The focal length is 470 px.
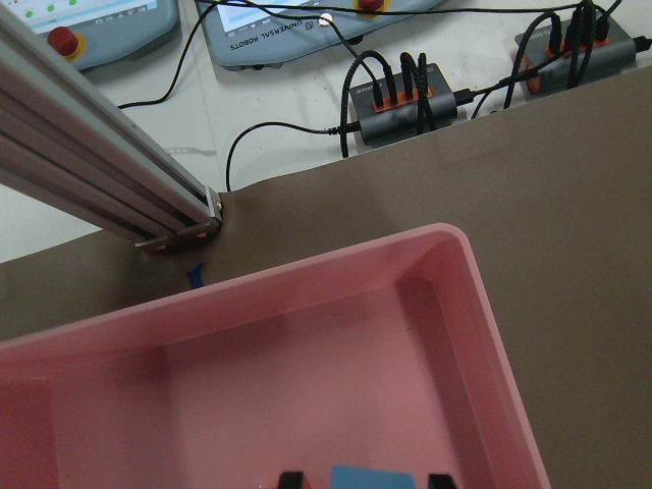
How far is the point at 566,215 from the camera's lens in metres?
0.341

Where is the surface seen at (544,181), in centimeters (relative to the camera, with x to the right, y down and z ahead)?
(16.1, -4.5, 34.9)

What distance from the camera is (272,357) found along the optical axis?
344mm

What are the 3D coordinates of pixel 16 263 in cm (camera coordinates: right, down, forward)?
(-25.9, 1.7, 39.1)

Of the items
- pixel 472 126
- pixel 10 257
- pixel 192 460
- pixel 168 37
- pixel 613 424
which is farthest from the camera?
pixel 168 37

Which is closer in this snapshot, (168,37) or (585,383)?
(585,383)

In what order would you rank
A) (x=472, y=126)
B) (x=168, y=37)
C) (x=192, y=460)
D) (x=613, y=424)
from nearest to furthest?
(x=613, y=424) → (x=192, y=460) → (x=472, y=126) → (x=168, y=37)

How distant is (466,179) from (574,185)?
3.03 inches

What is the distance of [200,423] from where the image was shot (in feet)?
1.115

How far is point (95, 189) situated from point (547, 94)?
1.365 ft

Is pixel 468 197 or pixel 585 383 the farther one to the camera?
pixel 468 197

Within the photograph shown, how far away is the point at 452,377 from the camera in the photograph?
325 mm

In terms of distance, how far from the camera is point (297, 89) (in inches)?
20.32

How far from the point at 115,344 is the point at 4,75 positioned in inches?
8.04

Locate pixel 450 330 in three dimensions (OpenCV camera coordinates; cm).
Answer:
(8.7, 6.1, 33.0)

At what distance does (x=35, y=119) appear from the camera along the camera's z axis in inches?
7.79

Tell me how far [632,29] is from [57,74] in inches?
20.90

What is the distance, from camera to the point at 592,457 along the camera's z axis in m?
0.303

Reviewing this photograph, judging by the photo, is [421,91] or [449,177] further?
[421,91]

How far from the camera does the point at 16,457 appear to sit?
31.8 centimetres

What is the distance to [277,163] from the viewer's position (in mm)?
495

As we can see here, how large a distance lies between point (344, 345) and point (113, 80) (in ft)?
1.418

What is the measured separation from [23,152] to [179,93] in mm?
351
